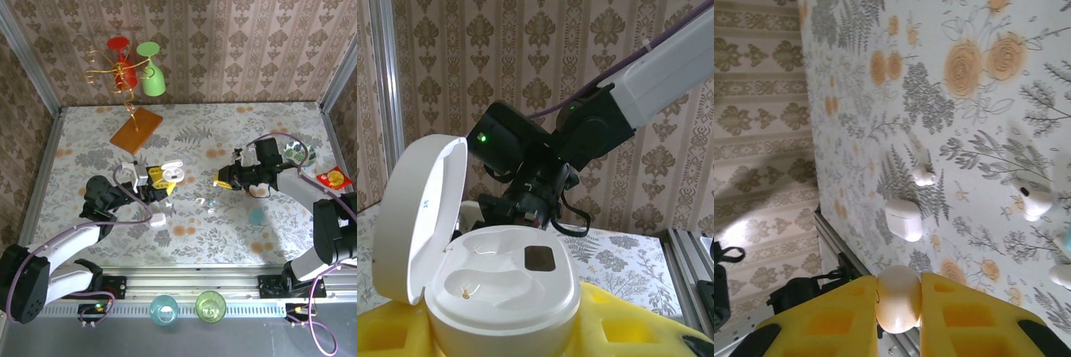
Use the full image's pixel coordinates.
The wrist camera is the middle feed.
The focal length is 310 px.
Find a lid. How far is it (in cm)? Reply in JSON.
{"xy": [414, 214], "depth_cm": 6.5}
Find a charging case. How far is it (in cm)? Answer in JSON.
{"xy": [505, 297], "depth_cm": 7.2}
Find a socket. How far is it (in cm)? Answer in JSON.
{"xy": [473, 284], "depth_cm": 7.7}
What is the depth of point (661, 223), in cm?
71.9
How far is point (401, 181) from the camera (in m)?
0.067
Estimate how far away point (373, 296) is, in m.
0.486
